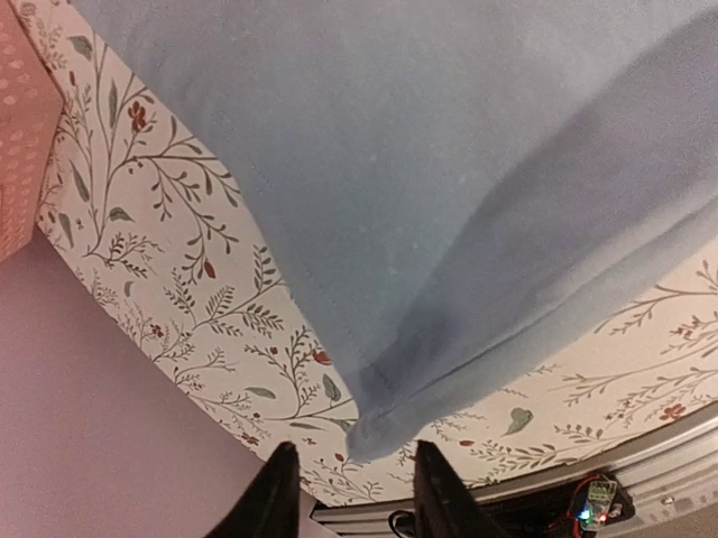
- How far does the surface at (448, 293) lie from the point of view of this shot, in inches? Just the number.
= 6.2
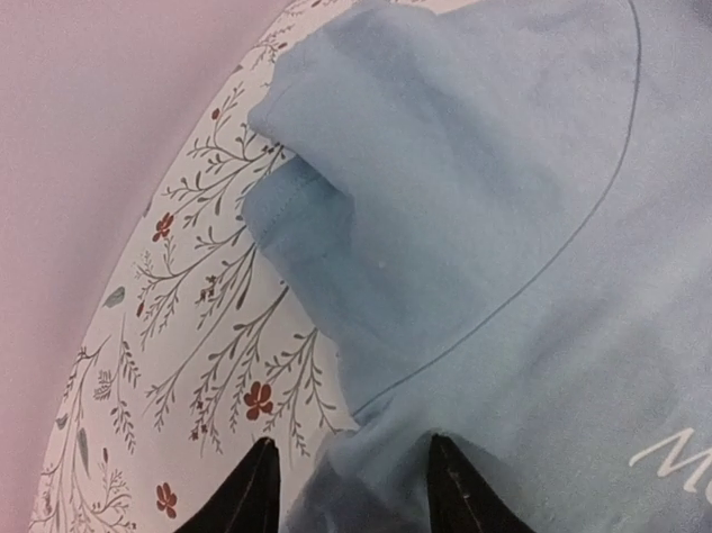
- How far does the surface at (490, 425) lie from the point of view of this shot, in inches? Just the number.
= 3.7
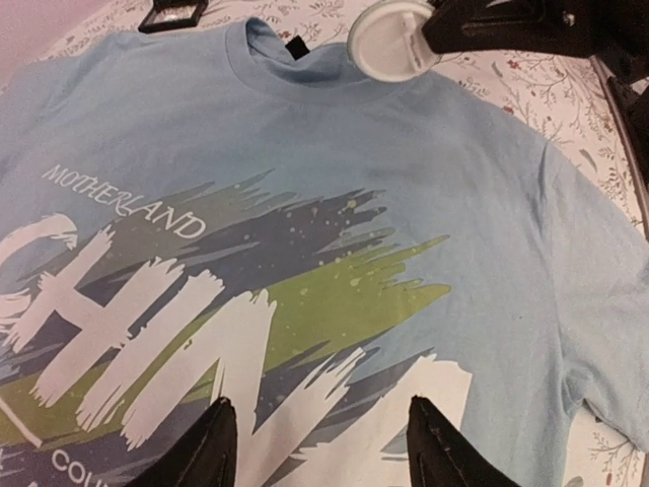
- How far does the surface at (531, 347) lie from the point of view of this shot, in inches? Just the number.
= 6.5
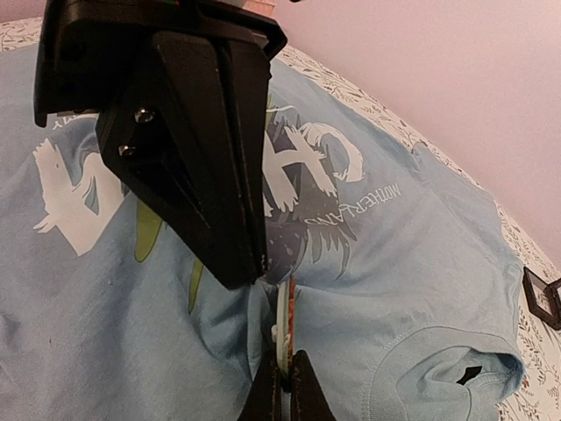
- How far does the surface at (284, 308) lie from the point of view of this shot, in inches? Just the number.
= 3.8
